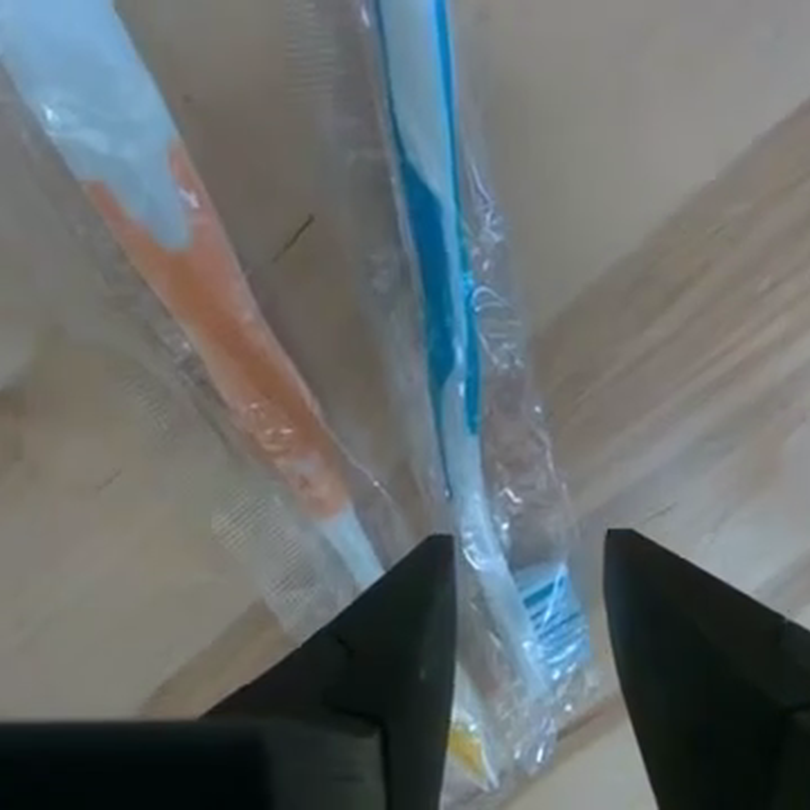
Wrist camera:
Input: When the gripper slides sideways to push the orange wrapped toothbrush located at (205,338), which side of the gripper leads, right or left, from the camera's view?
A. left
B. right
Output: A
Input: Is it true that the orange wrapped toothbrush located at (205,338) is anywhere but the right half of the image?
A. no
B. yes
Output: B
